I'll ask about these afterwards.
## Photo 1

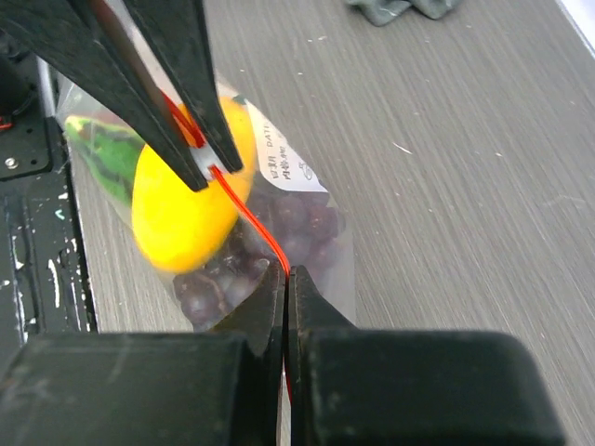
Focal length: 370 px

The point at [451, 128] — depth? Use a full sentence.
The distance between the camera and the point at [451, 128] comes out to 45.5 centimetres.
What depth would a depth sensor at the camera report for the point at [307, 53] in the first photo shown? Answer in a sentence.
From the look of it, the point at [307, 53] in the first photo shown is 47.3 centimetres from the camera.
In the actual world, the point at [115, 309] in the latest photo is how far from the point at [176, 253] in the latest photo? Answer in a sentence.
The direct distance between the point at [115, 309] in the latest photo and the point at [176, 253] in the latest photo works out to 21.2 centimetres.
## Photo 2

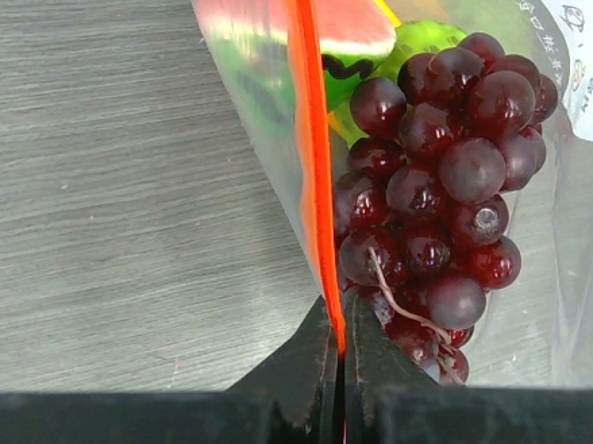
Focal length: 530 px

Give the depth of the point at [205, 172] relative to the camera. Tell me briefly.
The camera depth at the point at [205, 172] is 32.3 centimetres.
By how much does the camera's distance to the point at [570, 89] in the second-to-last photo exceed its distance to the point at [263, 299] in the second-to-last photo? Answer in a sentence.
Relative to the camera, the point at [570, 89] in the second-to-last photo is deeper than the point at [263, 299] in the second-to-last photo by 38.7 centimetres.
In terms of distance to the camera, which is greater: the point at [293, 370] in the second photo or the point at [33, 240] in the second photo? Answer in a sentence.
Of the point at [293, 370] in the second photo and the point at [33, 240] in the second photo, the one with the larger depth is the point at [33, 240] in the second photo.
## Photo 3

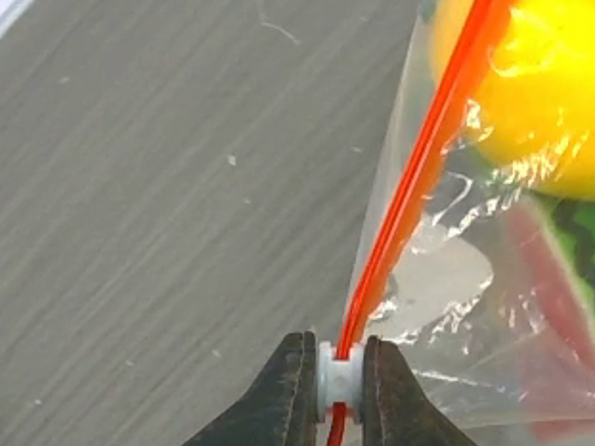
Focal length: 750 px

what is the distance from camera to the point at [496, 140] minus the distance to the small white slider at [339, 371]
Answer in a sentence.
Depth-wise, the point at [496, 140] exceeds the small white slider at [339, 371] by 5.0 centimetres.
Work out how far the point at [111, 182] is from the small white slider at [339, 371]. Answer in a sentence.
The distance of the point at [111, 182] from the small white slider at [339, 371] is about 36.2 centimetres.
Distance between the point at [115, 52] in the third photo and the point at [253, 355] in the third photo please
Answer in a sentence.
A straight line from the point at [115, 52] in the third photo to the point at [253, 355] in the third photo would be 22.6 centimetres long.
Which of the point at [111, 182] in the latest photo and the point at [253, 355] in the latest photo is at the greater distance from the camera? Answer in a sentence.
Of the two, the point at [111, 182] in the latest photo and the point at [253, 355] in the latest photo, the farther is the point at [111, 182] in the latest photo.
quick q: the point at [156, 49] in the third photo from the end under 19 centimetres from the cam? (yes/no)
Yes.
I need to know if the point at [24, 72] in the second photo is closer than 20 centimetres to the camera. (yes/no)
No.
